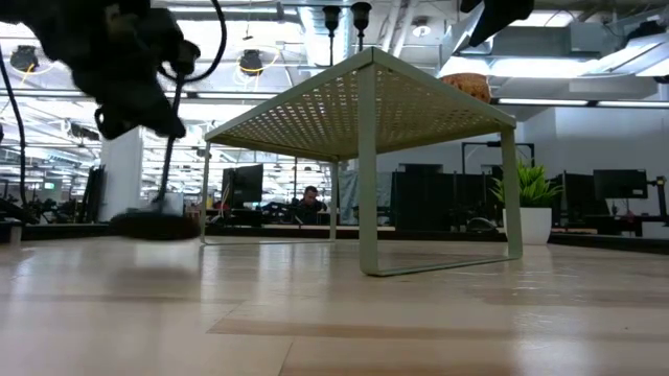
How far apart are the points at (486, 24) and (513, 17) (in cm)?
3.4
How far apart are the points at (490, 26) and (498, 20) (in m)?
0.011
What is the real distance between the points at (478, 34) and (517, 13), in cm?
5.3
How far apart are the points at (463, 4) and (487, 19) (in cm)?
9.2
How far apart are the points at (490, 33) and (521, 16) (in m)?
0.048
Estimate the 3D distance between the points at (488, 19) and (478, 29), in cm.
1.8
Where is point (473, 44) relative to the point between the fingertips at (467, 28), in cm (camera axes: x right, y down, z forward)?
2.0, 0.5, 3.3
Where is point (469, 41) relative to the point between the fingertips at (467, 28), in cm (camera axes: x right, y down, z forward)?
1.6, 0.0, 3.5
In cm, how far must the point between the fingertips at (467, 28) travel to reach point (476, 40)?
3.9
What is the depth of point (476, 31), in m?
0.450
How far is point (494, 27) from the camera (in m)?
0.441
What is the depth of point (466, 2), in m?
0.376
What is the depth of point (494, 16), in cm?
44.4
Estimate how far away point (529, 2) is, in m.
0.439
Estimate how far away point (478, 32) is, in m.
0.448
